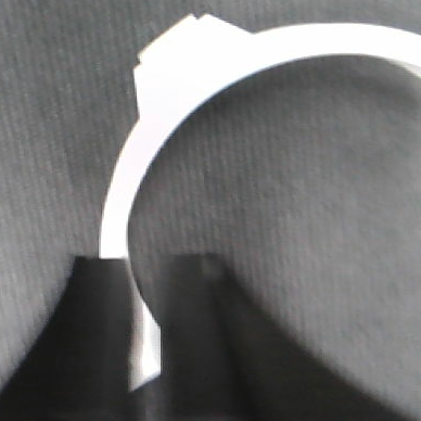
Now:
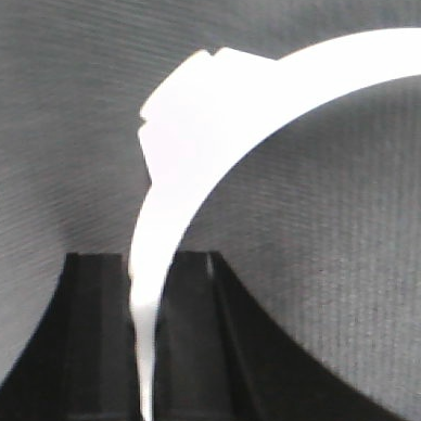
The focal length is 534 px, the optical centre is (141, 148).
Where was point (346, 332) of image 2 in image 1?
[279, 246]
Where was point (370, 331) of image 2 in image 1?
[299, 243]
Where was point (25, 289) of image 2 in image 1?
out of view
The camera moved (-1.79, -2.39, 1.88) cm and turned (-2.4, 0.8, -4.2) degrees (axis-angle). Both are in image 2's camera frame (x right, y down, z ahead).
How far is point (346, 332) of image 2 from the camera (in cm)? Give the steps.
In image 1: (279, 246)
Lens distortion: small
Corrected for the turn = (279, 246) rotated by (2.4, -0.8, 4.2) degrees = (263, 232)
Parallax in y = 232 − 332 = -100 px
Pixels from centre = 232 − 148 = 84 px
Depth = (focal length × move down − pixels from centre × move ahead) ÷ parallax = (534 × (-2.39) − 84 × 1.88) ÷ (-100) = (-1276.26 − 157.92) ÷ (-100) = -1434.18 ÷ (-100) = 14.3 cm
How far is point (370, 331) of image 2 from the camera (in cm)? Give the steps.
In image 1: (299, 243)
Lens distortion: small
Corrected for the turn = (299, 243) rotated by (2.4, -0.8, 4.2) degrees = (283, 231)
Parallax in y = 231 − 331 = -100 px
Pixels from centre = 231 − 148 = 83 px
Depth = (focal length × move down − pixels from centre × move ahead) ÷ parallax = (534 × (-2.39) − 83 × 1.88) ÷ (-100) = (-1276.26 − 156.04) ÷ (-100) = -1432.3 ÷ (-100) = 14.3 cm
